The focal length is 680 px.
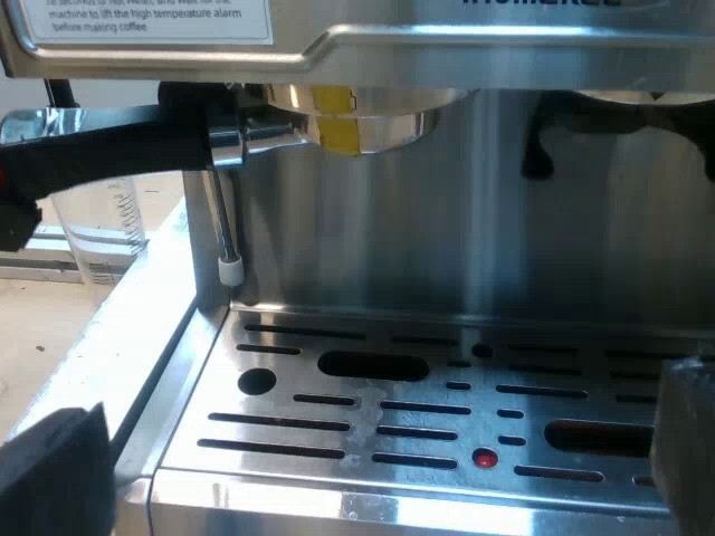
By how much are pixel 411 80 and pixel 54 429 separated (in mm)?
135

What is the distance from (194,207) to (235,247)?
0.095 ft

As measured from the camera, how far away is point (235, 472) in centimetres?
29.2

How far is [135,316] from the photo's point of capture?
15.19 inches

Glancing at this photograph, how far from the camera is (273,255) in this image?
1.181 ft

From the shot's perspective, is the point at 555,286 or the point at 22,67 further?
the point at 555,286

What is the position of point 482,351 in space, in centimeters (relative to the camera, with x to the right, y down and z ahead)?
(5.9, 3.6, 35.1)

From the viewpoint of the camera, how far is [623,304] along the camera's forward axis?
356 millimetres

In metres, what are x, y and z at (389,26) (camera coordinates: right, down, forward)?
(0.006, -0.067, 0.181)

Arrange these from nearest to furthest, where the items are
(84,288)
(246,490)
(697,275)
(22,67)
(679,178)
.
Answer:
(22,67) → (246,490) → (679,178) → (697,275) → (84,288)

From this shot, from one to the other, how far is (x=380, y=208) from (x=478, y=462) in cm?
12.9

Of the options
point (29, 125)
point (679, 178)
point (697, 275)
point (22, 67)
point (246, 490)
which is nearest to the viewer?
point (22, 67)

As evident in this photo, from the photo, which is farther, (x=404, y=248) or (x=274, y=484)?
(x=404, y=248)

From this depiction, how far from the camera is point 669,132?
30.1cm

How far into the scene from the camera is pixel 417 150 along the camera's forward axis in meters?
0.319

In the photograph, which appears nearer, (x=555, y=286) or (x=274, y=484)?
(x=274, y=484)

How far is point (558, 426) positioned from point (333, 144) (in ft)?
0.543

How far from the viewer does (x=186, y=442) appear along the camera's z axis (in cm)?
30.5

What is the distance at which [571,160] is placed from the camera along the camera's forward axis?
1.031 feet

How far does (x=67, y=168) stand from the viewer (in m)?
0.242

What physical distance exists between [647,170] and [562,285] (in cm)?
7.1

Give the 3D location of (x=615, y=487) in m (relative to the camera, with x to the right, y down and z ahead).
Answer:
(0.101, 0.085, 0.282)

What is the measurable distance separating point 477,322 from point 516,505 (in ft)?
0.372
